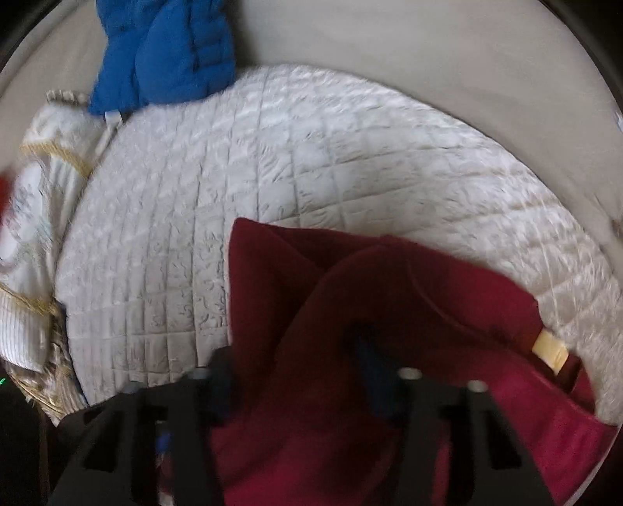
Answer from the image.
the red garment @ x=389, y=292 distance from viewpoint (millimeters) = 114
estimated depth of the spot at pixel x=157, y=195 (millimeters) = 213
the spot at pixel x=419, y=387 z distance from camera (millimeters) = 63
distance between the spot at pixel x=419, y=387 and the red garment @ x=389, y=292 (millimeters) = 57
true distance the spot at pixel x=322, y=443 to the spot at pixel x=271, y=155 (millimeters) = 207
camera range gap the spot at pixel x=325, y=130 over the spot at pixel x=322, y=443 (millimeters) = 81
